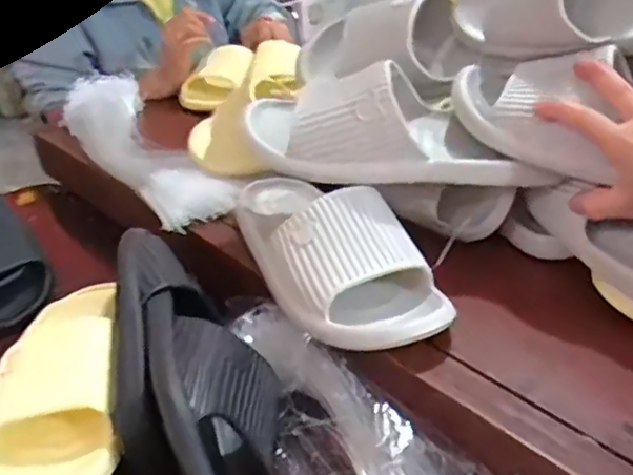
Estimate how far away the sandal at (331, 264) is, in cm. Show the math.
Opposite edges: (283, 177), (390, 349)
Actual size ≈ 17.8 cm
Apparent size = √((390 - 283)² + (349 - 177)²) = 203 px
Focal length ≈ 660 px
Distance from the camera = focal length × actual size / apparent size = 660 × 17.8 / 203 = 57.9 cm
